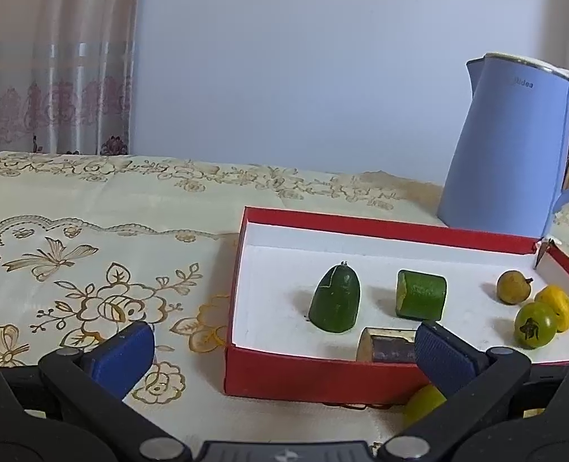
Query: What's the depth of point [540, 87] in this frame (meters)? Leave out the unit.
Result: 0.393
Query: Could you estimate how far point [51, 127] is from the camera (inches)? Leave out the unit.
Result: 39.4
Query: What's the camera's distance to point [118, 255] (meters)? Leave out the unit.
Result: 0.317
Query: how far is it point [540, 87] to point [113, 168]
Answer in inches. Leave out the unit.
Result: 21.1
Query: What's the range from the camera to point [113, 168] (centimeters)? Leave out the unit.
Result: 51.2
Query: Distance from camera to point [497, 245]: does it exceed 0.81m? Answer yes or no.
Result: No.
